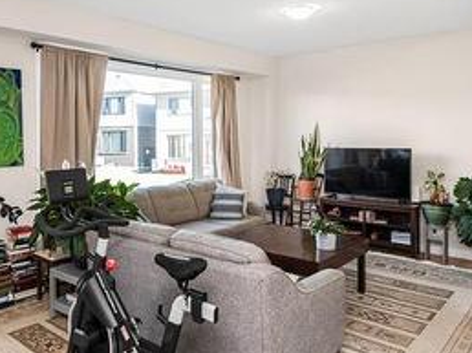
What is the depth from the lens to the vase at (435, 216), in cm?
423.0
